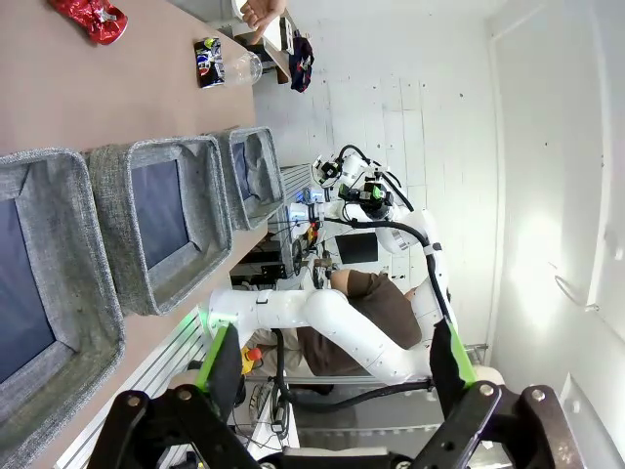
1. between the point at (x=573, y=44) and the point at (x=53, y=362) which is further from camera
point at (x=573, y=44)
2. Say the depth of the point at (x=501, y=35). Measure in feet. A rough figure will do.
9
3. In this image, which is closer: the point at (x=553, y=215) or the point at (x=518, y=179)?
point at (x=553, y=215)
4. Next, the distance between the point at (x=501, y=35) and the point at (x=53, y=362). Measure in feet. A rough figure will do.
13
5. Is the point at (x=142, y=266) farther from the camera than the point at (x=602, y=211)?
No
